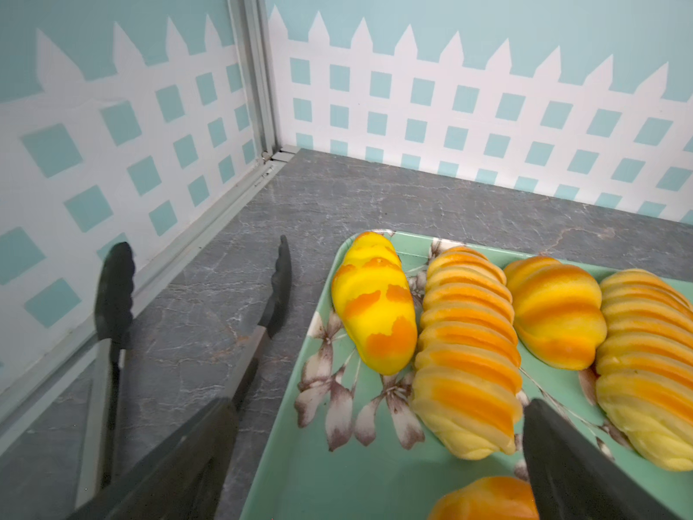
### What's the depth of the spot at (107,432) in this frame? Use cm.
17.4 cm

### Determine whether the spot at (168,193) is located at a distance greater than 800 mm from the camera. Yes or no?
No

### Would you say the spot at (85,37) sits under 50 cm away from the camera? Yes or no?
Yes

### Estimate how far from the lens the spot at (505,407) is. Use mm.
150 mm

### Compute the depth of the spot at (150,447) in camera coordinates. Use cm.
18.0 cm

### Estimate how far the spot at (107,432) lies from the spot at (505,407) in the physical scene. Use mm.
215 mm

